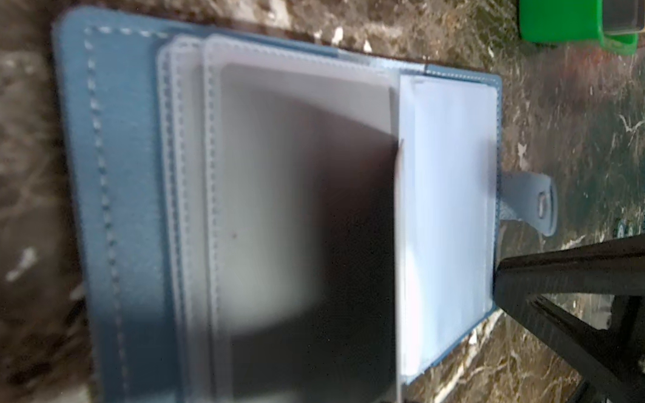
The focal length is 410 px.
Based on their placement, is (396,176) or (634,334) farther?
(634,334)

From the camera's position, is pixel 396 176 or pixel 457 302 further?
pixel 457 302

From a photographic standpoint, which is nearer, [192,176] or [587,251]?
[192,176]

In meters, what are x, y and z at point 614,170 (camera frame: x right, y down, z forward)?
(0.289, -0.029, 0.360)

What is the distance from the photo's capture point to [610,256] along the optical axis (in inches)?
6.18

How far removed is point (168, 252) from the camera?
0.270ft

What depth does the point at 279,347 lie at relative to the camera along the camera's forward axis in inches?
3.91

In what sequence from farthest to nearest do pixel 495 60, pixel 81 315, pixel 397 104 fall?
pixel 495 60 > pixel 397 104 > pixel 81 315

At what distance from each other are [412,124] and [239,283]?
6.9 centimetres

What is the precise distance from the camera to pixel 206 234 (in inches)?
3.37

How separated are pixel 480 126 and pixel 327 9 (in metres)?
0.078

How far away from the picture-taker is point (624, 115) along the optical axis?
379mm

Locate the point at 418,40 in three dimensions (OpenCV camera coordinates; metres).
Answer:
(0.034, -0.053, 0.139)

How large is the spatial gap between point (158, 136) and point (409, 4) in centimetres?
9.5

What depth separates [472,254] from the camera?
15.9cm

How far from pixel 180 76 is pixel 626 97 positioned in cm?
46.6

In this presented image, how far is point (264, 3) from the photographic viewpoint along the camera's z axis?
9.9 cm

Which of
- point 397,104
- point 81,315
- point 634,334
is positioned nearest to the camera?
point 81,315

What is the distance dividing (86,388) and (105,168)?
0.038 meters

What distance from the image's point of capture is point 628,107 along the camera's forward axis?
38.9cm

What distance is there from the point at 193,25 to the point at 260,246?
4.3 cm

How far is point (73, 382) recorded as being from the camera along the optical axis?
0.267 feet

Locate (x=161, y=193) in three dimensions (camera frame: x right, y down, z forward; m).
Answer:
(-0.028, -0.002, 0.080)
